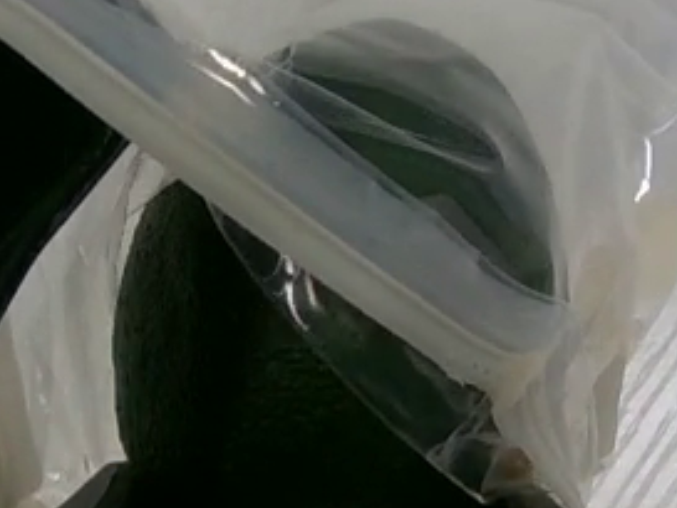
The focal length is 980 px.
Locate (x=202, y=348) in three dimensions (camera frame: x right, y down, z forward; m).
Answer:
(-0.016, 0.011, 0.116)

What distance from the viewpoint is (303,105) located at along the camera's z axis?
11.2 centimetres

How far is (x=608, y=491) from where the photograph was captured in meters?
0.214

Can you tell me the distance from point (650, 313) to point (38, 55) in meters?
0.151

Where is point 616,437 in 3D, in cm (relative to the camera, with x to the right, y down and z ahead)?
(6.2, 4.1, 21.2)

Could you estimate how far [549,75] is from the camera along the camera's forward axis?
20.8 centimetres

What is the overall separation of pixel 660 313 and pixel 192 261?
127 millimetres

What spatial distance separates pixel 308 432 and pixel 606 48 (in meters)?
0.125

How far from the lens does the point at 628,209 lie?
208mm

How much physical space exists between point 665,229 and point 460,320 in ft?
0.376

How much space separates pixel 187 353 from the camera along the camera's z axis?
117mm

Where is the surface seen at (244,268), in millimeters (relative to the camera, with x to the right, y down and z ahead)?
(-11, 2, 112)

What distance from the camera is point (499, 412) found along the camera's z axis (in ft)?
0.378

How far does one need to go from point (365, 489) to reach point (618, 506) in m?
0.119

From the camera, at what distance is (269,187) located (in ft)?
0.327

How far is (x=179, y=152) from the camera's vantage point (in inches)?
3.92

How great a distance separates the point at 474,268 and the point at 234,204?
0.029 metres

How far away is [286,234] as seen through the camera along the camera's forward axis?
0.101 meters
